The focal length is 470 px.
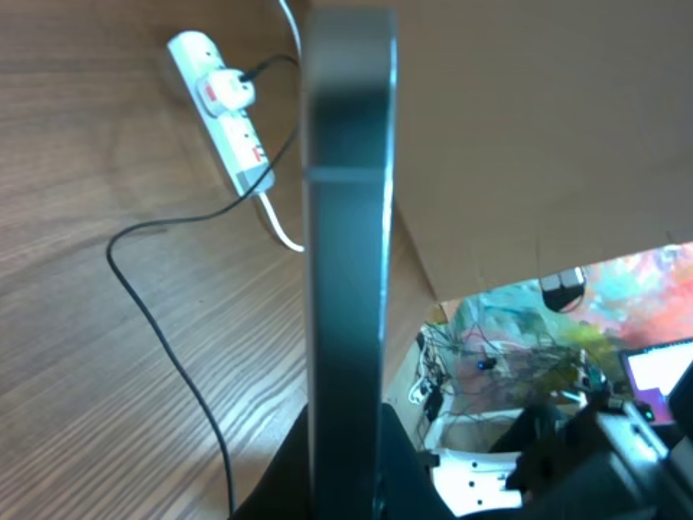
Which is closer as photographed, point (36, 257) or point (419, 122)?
point (36, 257)

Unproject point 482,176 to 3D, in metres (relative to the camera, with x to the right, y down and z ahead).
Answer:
(0.254, -0.155, 0.871)

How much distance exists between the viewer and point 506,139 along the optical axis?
0.826 metres

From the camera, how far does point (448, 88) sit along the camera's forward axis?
0.829 metres

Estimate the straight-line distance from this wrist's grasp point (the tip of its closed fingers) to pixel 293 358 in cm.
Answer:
52.0

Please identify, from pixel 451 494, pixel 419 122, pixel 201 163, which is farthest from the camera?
pixel 419 122

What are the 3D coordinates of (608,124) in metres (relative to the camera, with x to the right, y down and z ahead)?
(0.426, -0.220, 0.754)

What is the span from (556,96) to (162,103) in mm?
611

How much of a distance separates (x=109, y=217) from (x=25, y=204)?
71 mm

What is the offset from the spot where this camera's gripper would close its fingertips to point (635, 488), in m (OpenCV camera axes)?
(0.087, 0.034, 0.042)

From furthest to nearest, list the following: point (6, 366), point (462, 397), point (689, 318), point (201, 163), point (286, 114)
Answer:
point (462, 397)
point (689, 318)
point (286, 114)
point (201, 163)
point (6, 366)

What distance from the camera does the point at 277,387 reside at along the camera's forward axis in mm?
566

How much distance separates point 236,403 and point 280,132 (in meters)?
0.397

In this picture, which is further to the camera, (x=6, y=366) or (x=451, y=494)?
(x=451, y=494)

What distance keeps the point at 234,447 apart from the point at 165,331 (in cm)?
14.5

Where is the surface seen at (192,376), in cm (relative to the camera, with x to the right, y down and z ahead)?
(-15.6, 11.8, 47.3)

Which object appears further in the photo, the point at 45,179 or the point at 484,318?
the point at 484,318

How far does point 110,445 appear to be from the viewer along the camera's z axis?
0.392 meters

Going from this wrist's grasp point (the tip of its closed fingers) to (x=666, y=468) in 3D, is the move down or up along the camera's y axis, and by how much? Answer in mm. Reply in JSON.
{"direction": "down", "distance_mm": 32}

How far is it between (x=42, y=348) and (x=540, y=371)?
2.558 m

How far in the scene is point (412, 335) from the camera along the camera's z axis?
887 millimetres

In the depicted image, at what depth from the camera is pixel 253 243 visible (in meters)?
0.594

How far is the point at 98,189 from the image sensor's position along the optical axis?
44.1 centimetres

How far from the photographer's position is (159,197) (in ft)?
1.622

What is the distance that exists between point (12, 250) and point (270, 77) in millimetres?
465

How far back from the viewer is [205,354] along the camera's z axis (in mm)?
493

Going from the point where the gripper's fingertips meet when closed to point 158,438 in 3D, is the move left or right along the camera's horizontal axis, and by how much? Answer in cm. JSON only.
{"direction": "left", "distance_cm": 17.2}
